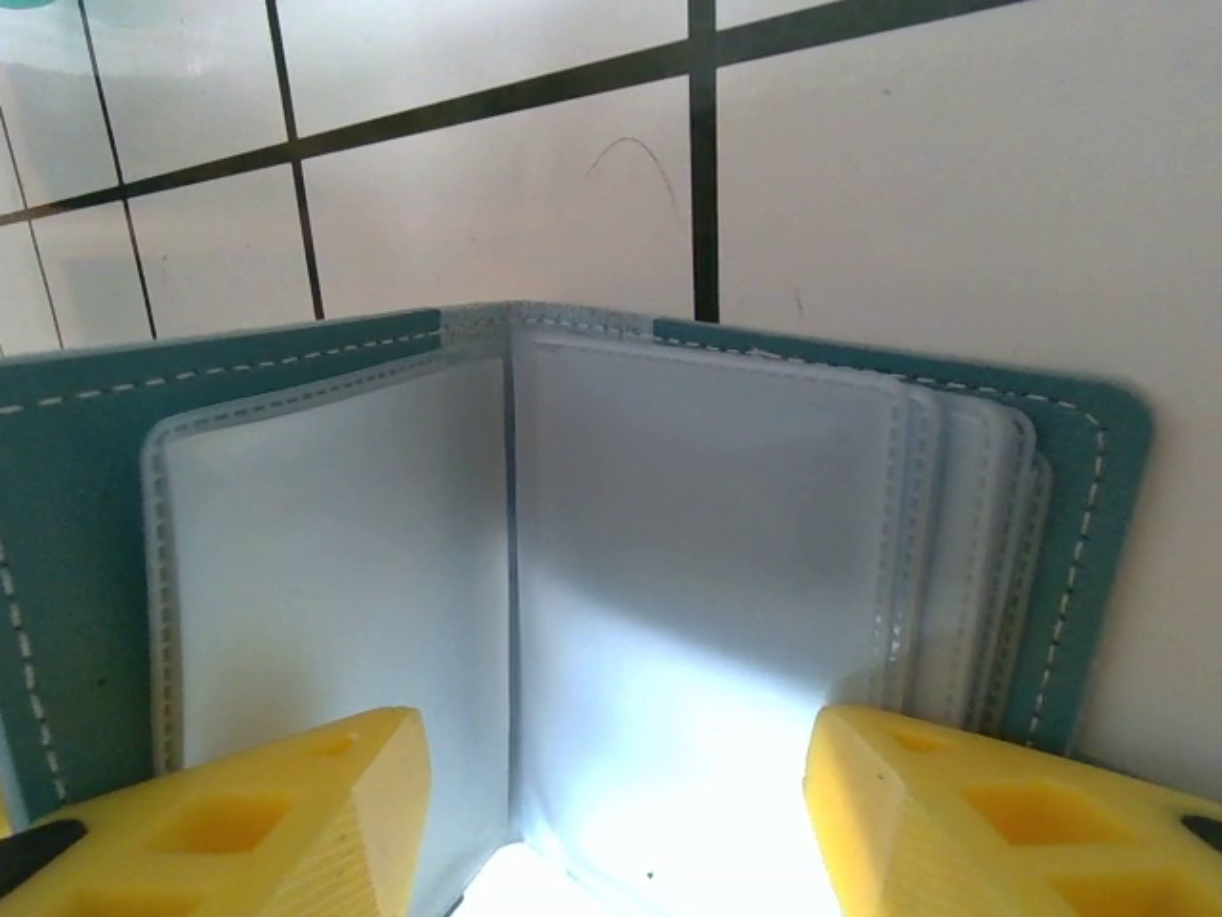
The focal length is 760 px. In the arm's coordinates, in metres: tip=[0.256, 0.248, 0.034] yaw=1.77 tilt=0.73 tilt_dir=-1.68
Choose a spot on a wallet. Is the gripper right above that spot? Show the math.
Wallet: pixel (617, 543)
Spot straight below the gripper: (711, 682)
Offset right in the image ~ -0.016 m
Offset up in the image ~ 0.017 m
Image right, in the arm's axes = (cos(yaw), sin(yaw)) = (cos(1.77), sin(1.77)) = (-0.198, 0.980)
Image up, in the arm's axes = (-sin(yaw), cos(yaw)) = (-0.980, -0.198)
Move = offset right * image right + offset up * image up = -0.016 * (-0.198, 0.980) + 0.017 * (-0.980, -0.198) = (-0.013, -0.019) m
Goal = tip + move = (0.256, 0.248) + (-0.013, -0.019) = (0.243, 0.229) m
Length of the move = sqrt((-0.013)**2 + (-0.019)**2) = 0.023 m
Lined up (within 0.02 m)? 0.023 >= 0.02, so no
